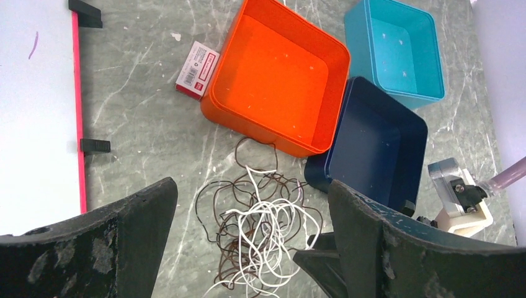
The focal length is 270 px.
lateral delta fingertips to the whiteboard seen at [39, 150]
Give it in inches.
7.9 in left

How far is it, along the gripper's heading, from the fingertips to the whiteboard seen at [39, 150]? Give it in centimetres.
7.3 cm

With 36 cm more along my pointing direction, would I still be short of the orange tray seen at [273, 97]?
no

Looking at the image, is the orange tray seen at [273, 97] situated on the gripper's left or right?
right

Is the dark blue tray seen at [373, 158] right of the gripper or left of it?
right

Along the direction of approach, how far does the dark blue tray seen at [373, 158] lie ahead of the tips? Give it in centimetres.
21.6 cm

